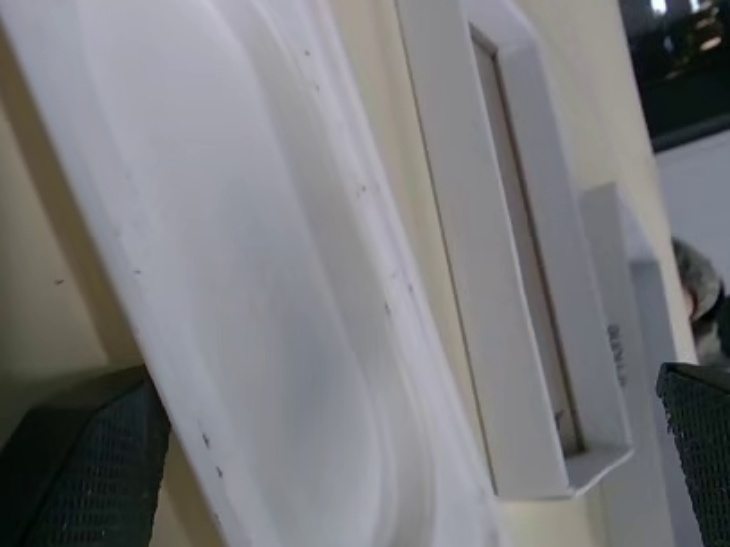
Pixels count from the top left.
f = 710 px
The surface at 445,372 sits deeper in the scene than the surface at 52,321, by 0.095 m.
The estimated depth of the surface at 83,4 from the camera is 0.106 m.
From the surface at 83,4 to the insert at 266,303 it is 0.058 m.
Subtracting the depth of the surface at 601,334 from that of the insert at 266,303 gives -0.147 m.
